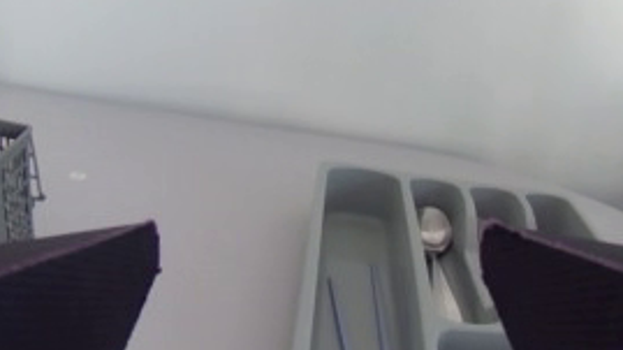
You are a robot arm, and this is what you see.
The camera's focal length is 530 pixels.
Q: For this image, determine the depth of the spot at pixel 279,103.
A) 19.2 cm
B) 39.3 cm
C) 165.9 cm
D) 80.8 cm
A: D
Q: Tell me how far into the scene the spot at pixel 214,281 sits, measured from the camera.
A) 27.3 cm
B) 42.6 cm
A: B
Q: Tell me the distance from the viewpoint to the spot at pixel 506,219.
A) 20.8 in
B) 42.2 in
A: A
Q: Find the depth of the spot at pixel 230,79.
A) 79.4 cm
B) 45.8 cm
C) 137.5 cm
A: A
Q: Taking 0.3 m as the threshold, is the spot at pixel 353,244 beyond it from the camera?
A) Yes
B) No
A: A
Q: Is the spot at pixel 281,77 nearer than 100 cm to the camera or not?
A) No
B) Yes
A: B
